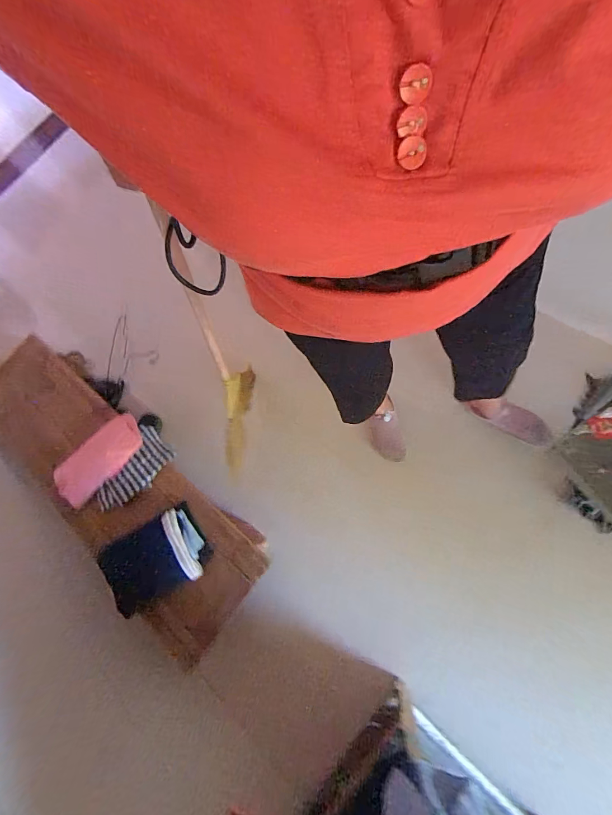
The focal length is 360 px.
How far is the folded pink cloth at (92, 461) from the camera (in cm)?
115.1
